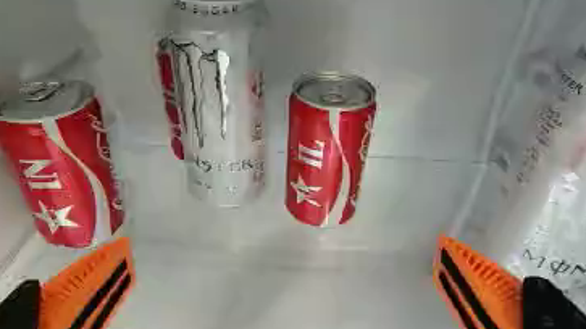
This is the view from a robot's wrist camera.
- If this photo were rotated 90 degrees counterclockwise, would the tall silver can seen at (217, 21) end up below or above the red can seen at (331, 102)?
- below
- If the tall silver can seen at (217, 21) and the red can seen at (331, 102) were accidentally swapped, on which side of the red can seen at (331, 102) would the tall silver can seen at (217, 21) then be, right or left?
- right
